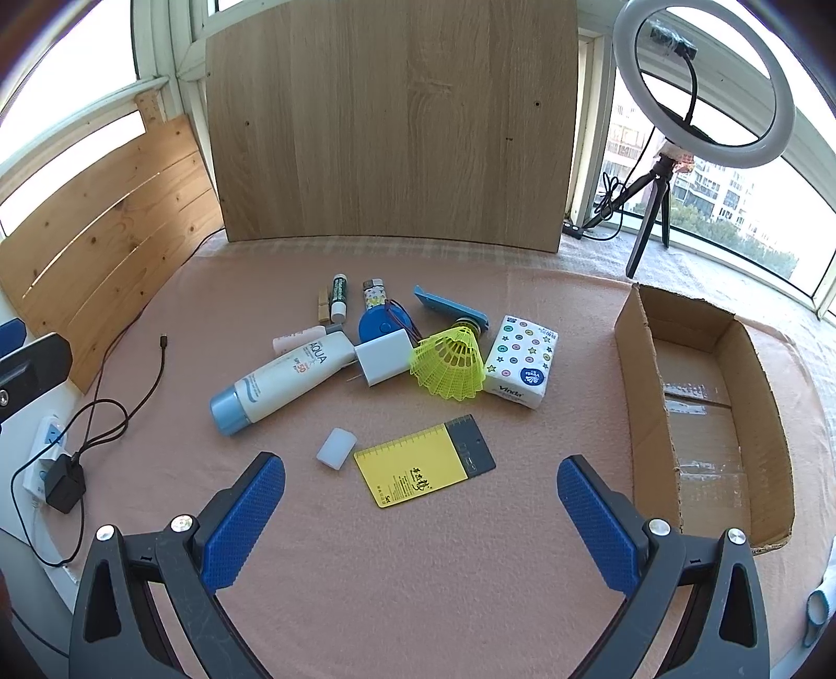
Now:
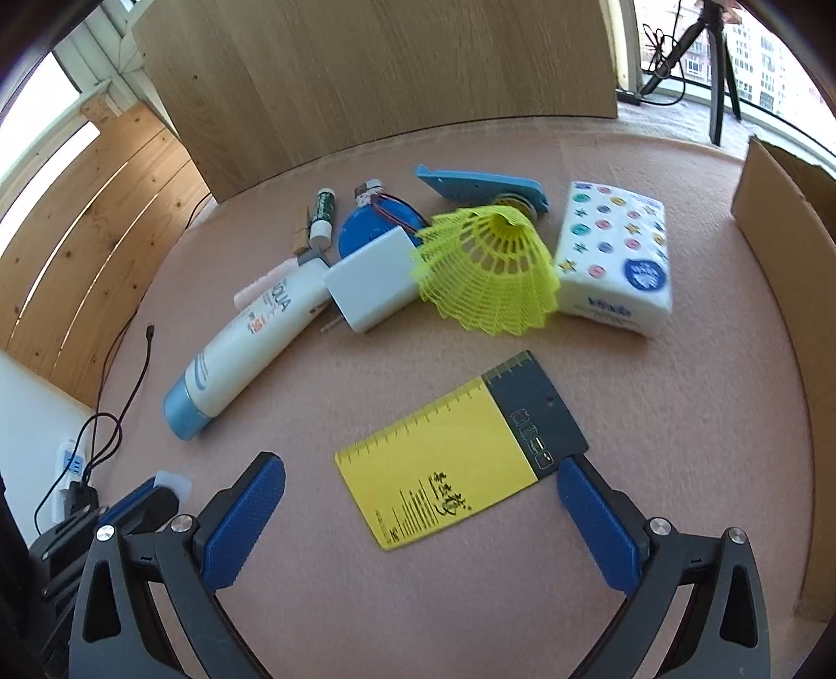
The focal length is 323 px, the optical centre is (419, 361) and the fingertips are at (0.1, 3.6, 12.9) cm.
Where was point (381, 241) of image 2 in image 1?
[392, 335]
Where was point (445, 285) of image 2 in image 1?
[423, 368]
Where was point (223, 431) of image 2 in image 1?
[258, 433]
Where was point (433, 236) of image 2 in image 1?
[424, 342]
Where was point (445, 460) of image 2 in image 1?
[420, 462]
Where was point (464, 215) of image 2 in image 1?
[443, 336]
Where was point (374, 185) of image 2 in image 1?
[378, 283]
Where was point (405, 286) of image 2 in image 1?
[402, 364]
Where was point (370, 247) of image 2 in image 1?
[384, 338]
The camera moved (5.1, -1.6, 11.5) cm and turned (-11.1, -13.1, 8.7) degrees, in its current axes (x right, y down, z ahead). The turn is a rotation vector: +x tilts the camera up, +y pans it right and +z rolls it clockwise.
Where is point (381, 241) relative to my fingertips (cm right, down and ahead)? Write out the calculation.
Same point in image 1: (392, 335)
Lens distortion: small
With the camera's turn undone = (392, 335) rotated by (11.1, 13.1, -8.7) degrees = (458, 269)
Disparity in x = 458 - 381 = 77 px
Pixels from centre = 458 - 419 = 39 px
Depth = (focal length × move right - pixels from centre × move ahead) / disparity = (323 × 5.1 - 39 × 11.5) / 77 = (1647.3 - 448.5) / 77 = 1198.8 / 77 = 15.6 cm
Right of the camera ≈ -1.9 cm
Down from the camera ≈ -6.2 cm
From the fingertips = (right, down, depth) - fingertips = (-1.9, -6.2, 15.6) - (0.1, 3.6, 12.9) = (-2.0, -9.8, 2.7) cm
If I closed now, would that point be between the fingertips? no
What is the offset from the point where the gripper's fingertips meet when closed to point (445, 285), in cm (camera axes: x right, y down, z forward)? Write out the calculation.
Same point in image 1: (423, 368)
Lens distortion: small
With the camera's turn undone = (423, 368) rotated by (11.1, 13.1, -8.7) degrees = (495, 298)
Disparity in x = 495 - 445 = 50 px
Pixels from centre = 495 - 419 = 76 px
Depth = (focal length × move right - pixels from centre × move ahead) / disparity = (323 × 5.1 - 76 × 11.5) / 50 = (1647.3 - 874) / 50 = 773.3 / 50 = 15.5 cm
Right of the camera = (x - centre x) × depth / focal length = (445 - 419) × 15.5 / 323 = 1.2 cm
Down from the camera = (y - centre y) × depth / focal length = (285 - 361) × 15.5 / 323 = -3.6 cm
From the fingertips = (right, down, depth) - fingertips = (1.2, -3.6, 15.5) - (0.1, 3.6, 12.9) = (1.1, -7.2, 2.6) cm
If I closed now, would that point be between the fingertips? no
